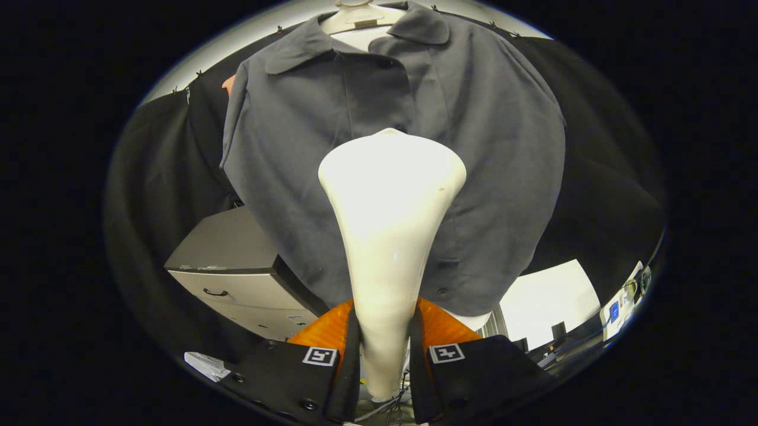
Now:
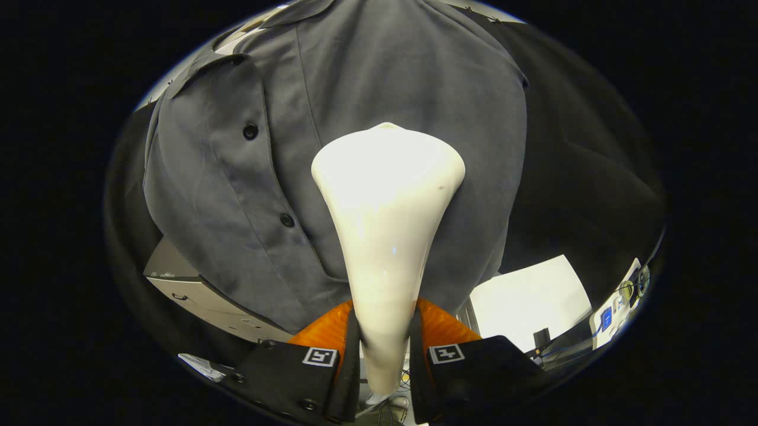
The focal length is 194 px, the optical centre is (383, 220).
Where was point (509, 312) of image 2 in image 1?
[530, 307]
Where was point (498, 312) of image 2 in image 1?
[521, 307]
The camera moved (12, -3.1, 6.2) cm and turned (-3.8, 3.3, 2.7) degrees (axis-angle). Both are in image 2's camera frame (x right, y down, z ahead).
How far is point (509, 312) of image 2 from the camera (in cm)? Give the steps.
In image 1: (530, 307)
Lens distortion: too large to triangulate
Estimated depth ≈ 46.6 cm
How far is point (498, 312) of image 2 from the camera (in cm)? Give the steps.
In image 1: (521, 307)
Lens distortion: too large to triangulate
Estimated depth ≈ 47.6 cm
